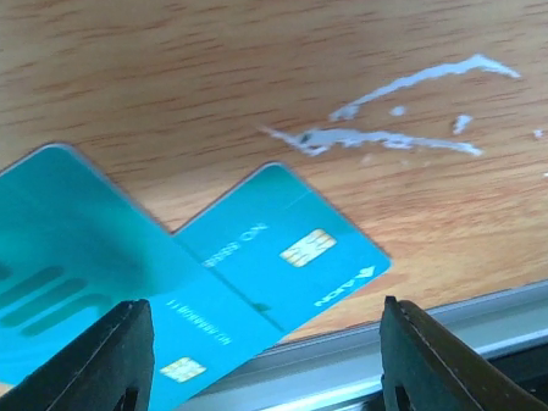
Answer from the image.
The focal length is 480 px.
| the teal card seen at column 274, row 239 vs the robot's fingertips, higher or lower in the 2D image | higher |
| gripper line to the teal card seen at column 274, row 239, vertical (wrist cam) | 1.0 centimeters up |
